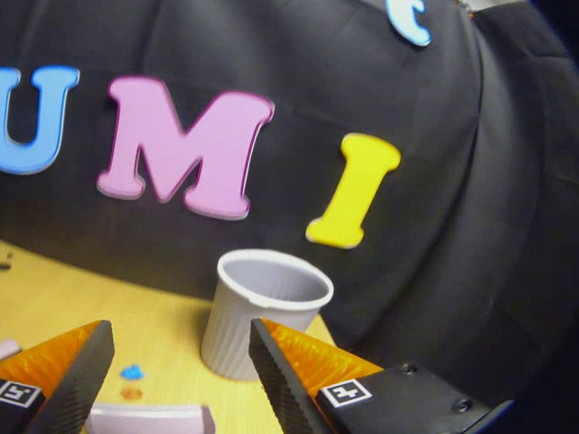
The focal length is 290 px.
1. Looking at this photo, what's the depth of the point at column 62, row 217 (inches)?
17.0 inches
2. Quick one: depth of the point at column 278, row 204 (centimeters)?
52.3 centimeters
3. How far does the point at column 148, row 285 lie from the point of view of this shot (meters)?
0.537 meters
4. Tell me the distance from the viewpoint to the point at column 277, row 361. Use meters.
0.098 meters
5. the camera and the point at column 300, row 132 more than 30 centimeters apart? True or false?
true
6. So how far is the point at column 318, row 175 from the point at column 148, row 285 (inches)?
16.8 inches
